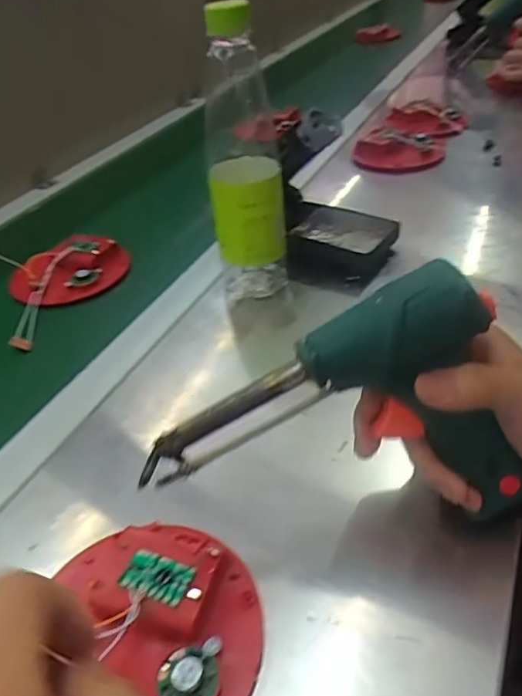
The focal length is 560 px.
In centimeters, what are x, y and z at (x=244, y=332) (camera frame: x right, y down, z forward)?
(-1.6, -1.5, 53.8)

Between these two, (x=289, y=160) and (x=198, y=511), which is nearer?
(x=198, y=511)

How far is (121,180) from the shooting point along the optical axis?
703mm

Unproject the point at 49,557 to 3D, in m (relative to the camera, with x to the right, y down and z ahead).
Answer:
(-0.123, 0.122, 0.324)

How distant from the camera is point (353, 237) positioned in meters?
0.57

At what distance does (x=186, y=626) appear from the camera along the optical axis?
27.1 centimetres

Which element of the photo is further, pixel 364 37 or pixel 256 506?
pixel 364 37

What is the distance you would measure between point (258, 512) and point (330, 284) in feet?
0.80

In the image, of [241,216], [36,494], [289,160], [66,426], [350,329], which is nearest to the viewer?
[350,329]

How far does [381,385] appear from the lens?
27.9cm

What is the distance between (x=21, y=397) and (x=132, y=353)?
178 mm

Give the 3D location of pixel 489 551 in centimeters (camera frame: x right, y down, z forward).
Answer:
(13.6, 12.2, 33.2)

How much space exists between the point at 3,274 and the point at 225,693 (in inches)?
18.96

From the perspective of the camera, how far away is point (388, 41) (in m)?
1.64

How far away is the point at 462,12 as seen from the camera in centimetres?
139.8

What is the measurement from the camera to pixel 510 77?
97.5cm

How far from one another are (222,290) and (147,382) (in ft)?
0.41

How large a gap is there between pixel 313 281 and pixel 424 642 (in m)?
0.36

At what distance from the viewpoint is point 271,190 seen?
0.48 metres

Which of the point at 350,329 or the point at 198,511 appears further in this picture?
the point at 198,511

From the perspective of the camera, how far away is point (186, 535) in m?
0.30

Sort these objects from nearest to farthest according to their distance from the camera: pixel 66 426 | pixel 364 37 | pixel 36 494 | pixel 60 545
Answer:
pixel 60 545 < pixel 36 494 < pixel 66 426 < pixel 364 37
